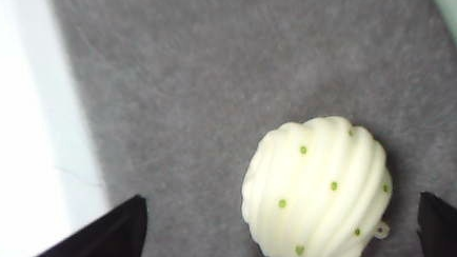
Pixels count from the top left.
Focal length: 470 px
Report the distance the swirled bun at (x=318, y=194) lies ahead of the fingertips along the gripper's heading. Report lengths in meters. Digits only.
0.032

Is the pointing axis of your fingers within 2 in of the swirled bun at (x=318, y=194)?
yes

